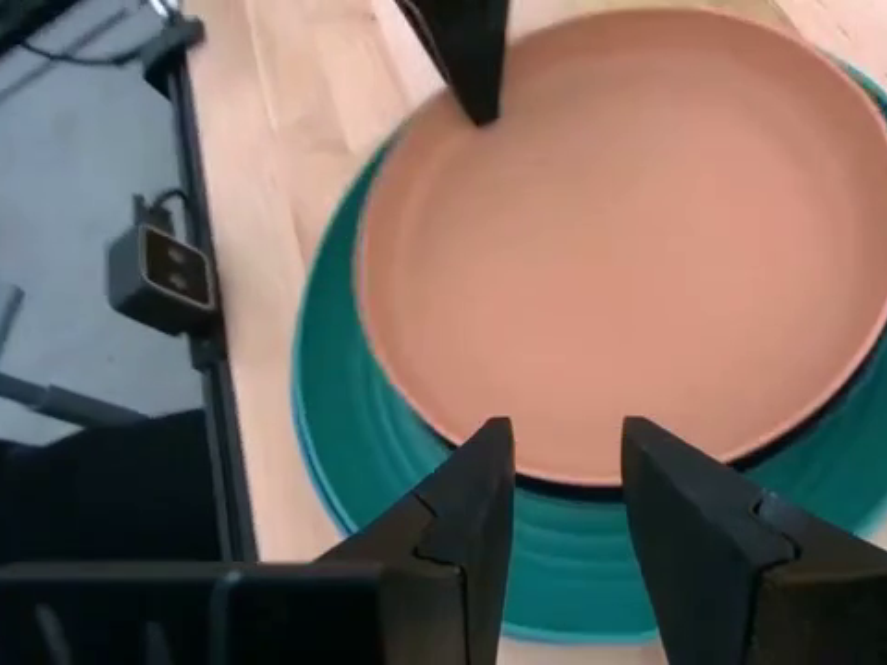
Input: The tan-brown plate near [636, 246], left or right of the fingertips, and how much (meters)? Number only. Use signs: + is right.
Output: 0.034
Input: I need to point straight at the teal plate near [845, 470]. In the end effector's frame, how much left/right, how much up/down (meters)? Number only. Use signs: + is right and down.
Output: [0.096, 0.054]
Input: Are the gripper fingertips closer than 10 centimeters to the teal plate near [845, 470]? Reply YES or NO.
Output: NO.
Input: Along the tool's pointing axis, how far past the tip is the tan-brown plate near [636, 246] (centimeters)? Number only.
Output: 13.1
